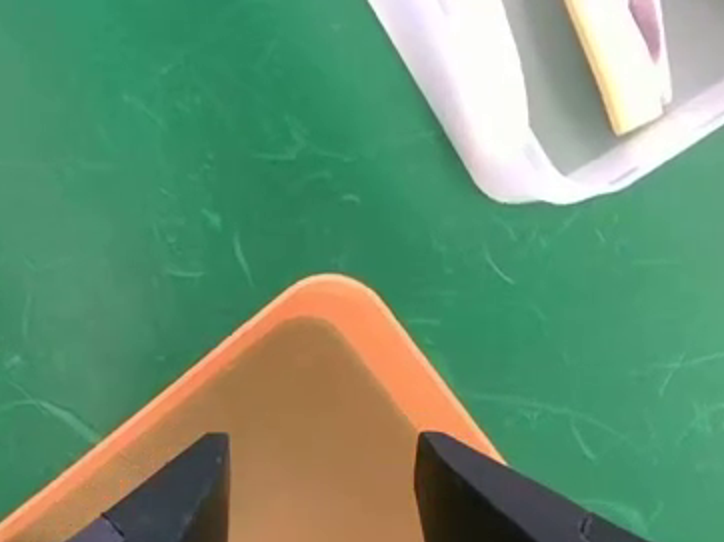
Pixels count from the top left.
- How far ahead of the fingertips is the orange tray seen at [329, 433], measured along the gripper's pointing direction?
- 132 mm.
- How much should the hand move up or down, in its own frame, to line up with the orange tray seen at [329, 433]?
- Down by 59 mm.
